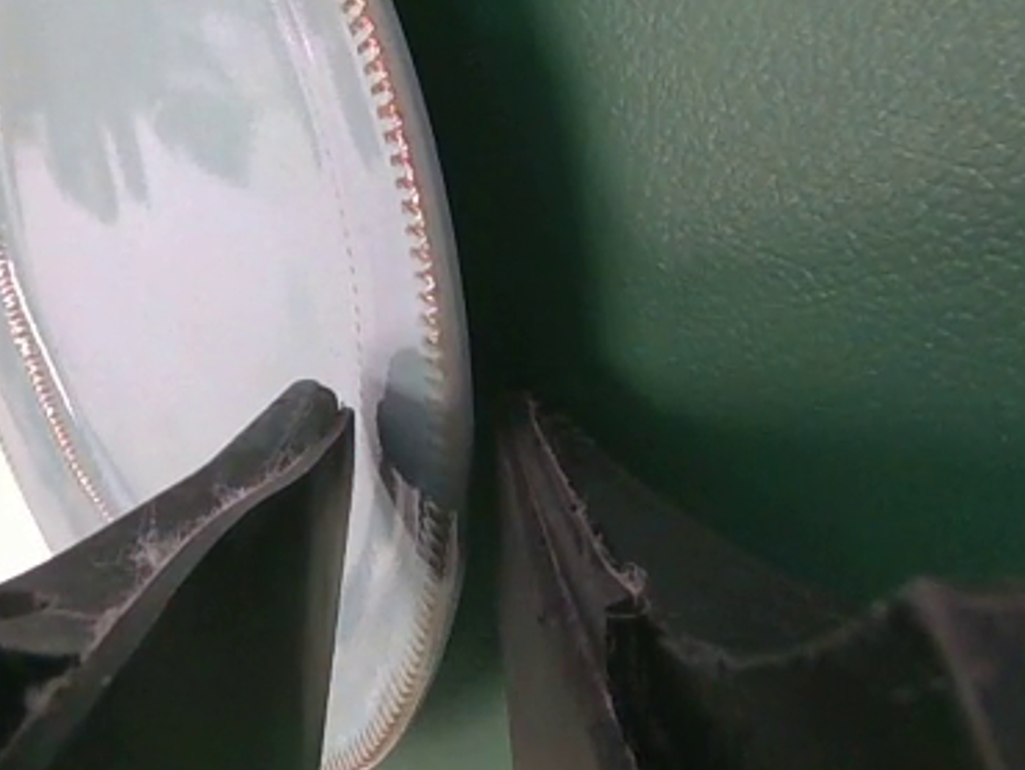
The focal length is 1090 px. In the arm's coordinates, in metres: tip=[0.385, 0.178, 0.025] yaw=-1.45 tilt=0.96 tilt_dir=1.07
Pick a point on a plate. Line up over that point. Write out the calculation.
Plate: at (184, 195)
Spot straight below the gripper: (420, 404)
Offset right in the picture ≈ -0.071 m
Offset up in the picture ≈ 0.013 m
Picture right, in the arm's axes = (cos(yaw), sin(yaw)) = (cos(-1.45), sin(-1.45)) = (0.121, -0.993)
Picture up, in the arm's axes = (-sin(yaw), cos(yaw)) = (0.993, 0.121)
Move = offset right × picture right + offset up × picture up = -0.071 × (0.121, -0.993) + 0.013 × (0.993, 0.121) = (0.004, 0.072) m
Target = tip + move = (0.385, 0.178) + (0.004, 0.072) = (0.389, 0.250) m
Length of the move = √(0.004² + 0.072²) = 0.072 m
Lined up already (within 0.02 m)? 0.072 ≥ 0.02, so no
